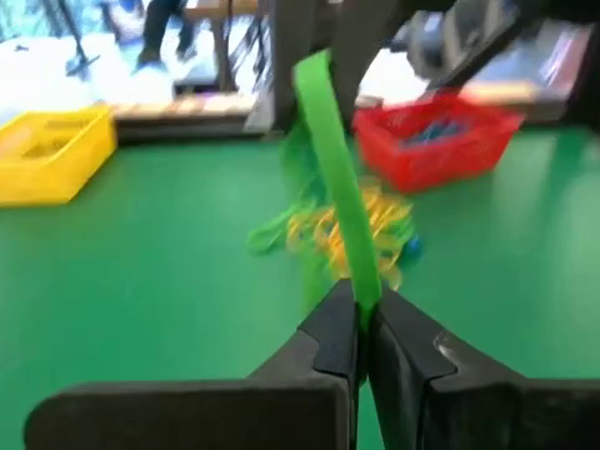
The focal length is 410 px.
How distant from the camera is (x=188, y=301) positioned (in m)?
0.319

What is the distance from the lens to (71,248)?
1.271 feet

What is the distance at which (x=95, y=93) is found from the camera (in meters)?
3.223

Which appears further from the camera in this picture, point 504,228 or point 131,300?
point 504,228

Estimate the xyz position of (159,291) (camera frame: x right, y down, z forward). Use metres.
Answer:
(-0.113, 0.054, 0.331)

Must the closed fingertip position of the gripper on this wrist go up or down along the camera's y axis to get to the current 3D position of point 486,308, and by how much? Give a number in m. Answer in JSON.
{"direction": "down", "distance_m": 0.041}

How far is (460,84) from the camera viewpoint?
0.514 m

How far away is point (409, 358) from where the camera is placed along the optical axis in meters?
0.064

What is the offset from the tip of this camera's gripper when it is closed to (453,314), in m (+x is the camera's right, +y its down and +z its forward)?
(0.094, 0.044, 0.177)

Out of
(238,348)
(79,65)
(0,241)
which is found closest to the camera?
(238,348)

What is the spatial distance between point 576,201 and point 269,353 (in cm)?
33.2

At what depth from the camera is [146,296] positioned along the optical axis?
32.7 centimetres

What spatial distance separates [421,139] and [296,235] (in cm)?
21.9

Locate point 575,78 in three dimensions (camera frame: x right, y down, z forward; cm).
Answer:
(34.6, -18.5, 48.7)

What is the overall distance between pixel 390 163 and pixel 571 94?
291mm

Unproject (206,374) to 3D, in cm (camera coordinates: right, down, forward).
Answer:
(-6.0, 9.7, 26.5)

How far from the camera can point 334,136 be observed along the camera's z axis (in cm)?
7.4

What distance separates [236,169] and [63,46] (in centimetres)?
416.5

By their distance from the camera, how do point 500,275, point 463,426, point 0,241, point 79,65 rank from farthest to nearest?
point 79,65 → point 0,241 → point 500,275 → point 463,426

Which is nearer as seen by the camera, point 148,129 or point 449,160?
point 449,160

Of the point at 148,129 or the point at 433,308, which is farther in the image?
the point at 148,129

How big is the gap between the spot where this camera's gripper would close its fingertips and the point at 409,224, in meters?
0.245

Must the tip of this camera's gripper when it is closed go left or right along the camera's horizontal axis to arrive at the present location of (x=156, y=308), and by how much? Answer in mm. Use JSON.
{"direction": "left", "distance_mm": 126}

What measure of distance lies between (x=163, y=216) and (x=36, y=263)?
0.379 feet

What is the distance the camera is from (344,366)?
0.200ft

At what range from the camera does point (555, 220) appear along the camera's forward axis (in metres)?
0.362

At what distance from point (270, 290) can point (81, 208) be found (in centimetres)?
25.3
